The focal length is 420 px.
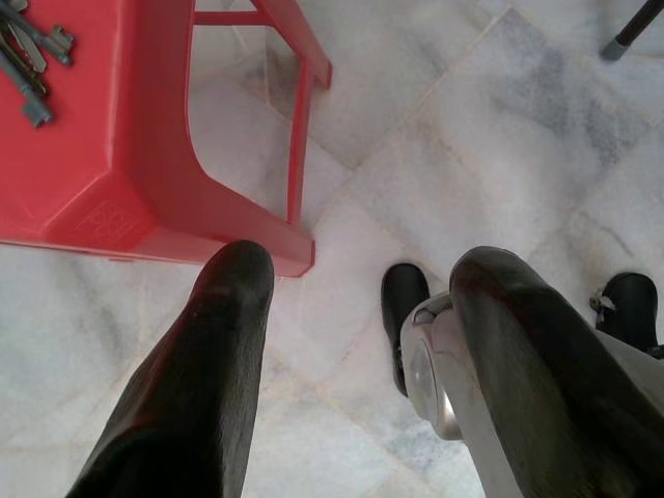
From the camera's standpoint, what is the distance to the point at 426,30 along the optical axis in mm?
628

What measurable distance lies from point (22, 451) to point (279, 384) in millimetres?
458

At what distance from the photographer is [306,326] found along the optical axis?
646 mm

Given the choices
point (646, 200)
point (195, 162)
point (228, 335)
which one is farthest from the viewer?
point (646, 200)

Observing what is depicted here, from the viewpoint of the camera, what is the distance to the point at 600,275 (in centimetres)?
61.2

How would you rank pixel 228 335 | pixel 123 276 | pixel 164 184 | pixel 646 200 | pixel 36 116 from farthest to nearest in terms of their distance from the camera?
pixel 123 276
pixel 646 200
pixel 164 184
pixel 36 116
pixel 228 335

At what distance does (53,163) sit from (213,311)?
0.19 metres

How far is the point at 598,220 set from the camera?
2.006 feet

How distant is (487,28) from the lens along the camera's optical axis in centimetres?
62.1

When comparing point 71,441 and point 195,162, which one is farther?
point 71,441

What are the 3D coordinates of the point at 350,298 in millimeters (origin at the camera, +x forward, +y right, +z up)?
(640, 23, -72)

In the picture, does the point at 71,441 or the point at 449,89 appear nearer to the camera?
the point at 449,89

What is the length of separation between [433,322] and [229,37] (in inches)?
22.13

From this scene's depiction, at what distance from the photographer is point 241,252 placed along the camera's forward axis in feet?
0.31

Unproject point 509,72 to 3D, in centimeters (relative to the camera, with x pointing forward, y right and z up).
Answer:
(61.9, 25.7, 26.3)

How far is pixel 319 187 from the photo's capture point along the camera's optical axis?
644 mm

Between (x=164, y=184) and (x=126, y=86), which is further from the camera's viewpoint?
(x=164, y=184)

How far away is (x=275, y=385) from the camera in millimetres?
652

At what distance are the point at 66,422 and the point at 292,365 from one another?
1.289 ft

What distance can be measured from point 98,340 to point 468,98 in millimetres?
693

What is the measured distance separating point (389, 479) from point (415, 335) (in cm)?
39.7

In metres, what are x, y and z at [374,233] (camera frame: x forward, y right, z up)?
(0.637, 0.058, 0.025)

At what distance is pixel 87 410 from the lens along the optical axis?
690 mm
